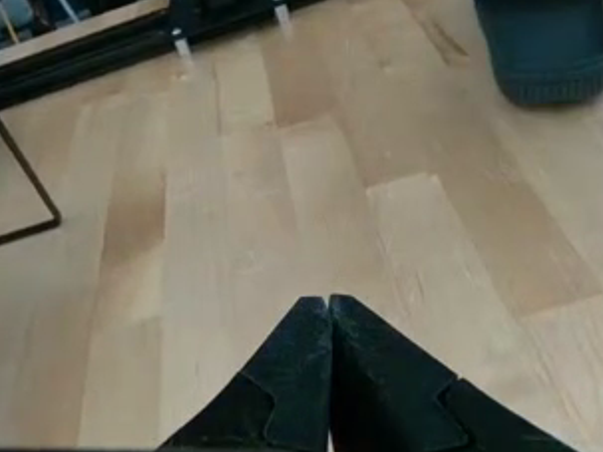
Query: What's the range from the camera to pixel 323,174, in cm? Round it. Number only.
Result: 45
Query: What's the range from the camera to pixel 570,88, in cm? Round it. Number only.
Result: 42
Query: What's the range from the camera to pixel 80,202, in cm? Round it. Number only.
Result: 50
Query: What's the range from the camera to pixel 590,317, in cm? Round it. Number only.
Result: 31
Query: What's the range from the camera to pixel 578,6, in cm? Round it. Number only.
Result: 46
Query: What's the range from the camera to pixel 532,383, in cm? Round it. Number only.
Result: 30
